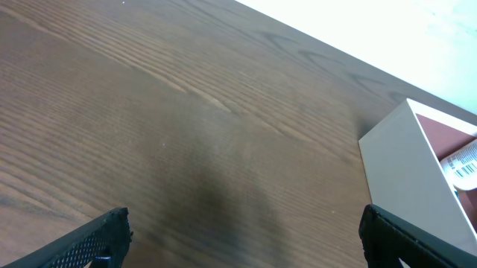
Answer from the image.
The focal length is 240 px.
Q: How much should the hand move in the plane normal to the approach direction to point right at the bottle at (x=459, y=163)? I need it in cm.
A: Move 29.0 cm right and 10.1 cm down.
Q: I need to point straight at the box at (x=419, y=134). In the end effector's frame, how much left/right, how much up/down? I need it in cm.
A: It's 19.4 cm right and 4.1 cm down.
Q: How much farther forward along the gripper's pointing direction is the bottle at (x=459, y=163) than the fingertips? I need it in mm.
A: 198 mm forward.
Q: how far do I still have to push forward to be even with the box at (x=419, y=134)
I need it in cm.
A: Approx. 16.2 cm.
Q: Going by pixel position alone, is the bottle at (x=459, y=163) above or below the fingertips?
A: In the image, the bottle at (x=459, y=163) is above the fingertips.
